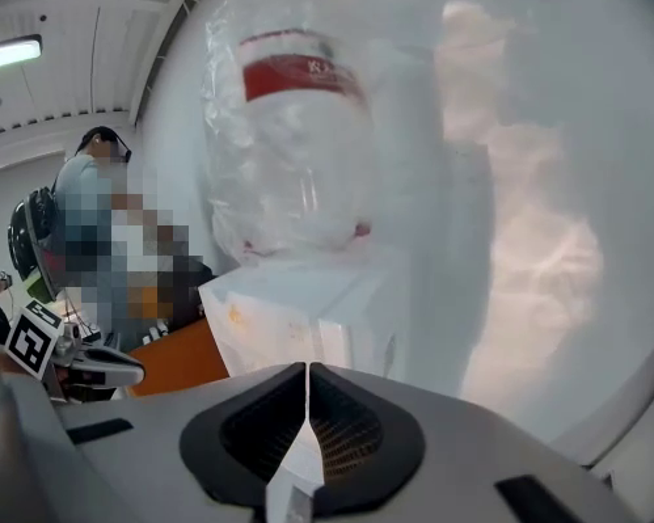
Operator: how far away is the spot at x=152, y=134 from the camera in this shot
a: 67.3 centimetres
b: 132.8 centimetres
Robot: b
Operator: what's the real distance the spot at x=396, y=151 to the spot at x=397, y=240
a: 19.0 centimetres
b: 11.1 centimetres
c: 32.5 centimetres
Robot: a
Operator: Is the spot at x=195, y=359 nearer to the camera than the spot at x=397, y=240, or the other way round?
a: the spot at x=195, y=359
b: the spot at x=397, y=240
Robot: b
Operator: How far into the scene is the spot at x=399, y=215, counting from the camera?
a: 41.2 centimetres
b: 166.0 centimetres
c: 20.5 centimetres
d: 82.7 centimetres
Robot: a
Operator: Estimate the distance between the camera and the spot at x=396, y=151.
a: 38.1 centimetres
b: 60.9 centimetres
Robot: a
